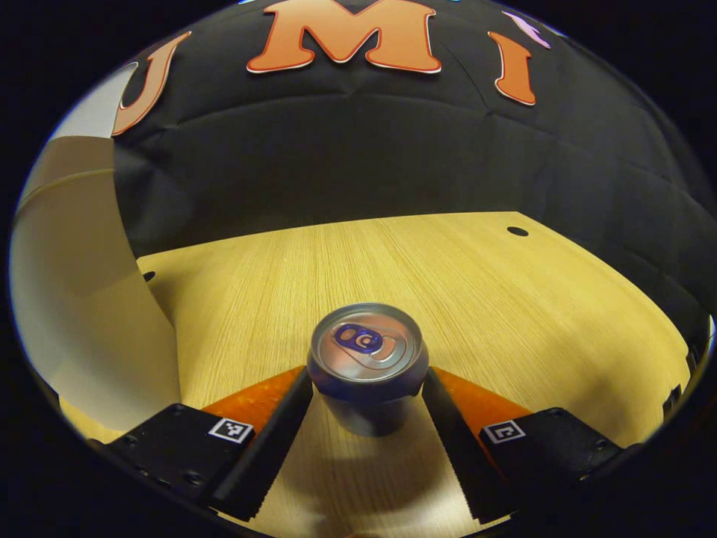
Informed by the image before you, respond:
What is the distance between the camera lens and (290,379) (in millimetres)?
127

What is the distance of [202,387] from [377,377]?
0.233 m

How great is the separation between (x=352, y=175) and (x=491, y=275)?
1.207 ft

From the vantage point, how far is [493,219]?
58.0cm

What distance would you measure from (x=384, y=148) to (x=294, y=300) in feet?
1.295

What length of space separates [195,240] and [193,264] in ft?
0.369

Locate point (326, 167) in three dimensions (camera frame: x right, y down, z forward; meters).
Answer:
(-0.069, -0.246, 0.464)

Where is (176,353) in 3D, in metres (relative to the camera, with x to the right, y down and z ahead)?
(-0.246, 0.126, 0.233)

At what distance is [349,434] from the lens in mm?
160

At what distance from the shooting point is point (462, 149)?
0.469m

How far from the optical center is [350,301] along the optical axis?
0.330m

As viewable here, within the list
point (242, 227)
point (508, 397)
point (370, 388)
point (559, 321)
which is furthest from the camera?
point (242, 227)

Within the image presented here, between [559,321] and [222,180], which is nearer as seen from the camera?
[559,321]

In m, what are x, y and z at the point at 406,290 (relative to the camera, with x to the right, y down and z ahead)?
(0.071, 0.036, 0.345)

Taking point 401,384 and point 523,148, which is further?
point 523,148

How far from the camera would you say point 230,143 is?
373 mm

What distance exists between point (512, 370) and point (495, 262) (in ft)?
0.838

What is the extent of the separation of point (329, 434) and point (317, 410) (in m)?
0.030

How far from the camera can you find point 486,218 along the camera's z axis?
1.909ft

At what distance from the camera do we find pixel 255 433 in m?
0.067

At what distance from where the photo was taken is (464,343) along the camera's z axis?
0.809 ft

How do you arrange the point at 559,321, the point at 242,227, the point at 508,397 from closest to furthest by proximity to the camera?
the point at 508,397 → the point at 559,321 → the point at 242,227

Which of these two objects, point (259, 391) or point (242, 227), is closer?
point (259, 391)
